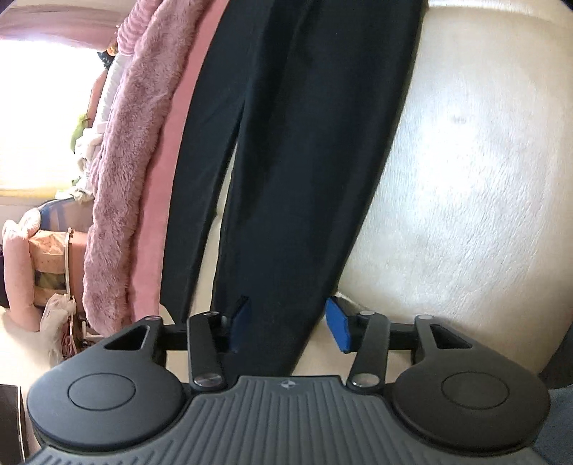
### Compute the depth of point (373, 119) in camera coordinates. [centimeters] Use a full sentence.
Relative to the camera, point (373, 119) sits at a depth of 11.8 cm.

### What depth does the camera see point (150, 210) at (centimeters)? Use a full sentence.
Point (150, 210) lies at roughly 40.5 cm from the camera.

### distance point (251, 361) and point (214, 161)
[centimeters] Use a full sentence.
The Euclidean distance from point (251, 361) to point (214, 161) measures 18.4 cm.

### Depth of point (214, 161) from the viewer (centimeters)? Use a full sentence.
Point (214, 161) sits 24.5 cm from the camera.

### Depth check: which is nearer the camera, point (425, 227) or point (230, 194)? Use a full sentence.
Point (425, 227) and point (230, 194) differ in depth, and the closer of them is point (425, 227).

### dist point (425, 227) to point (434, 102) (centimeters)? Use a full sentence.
The distance of point (425, 227) from point (434, 102) is about 5.9 cm.

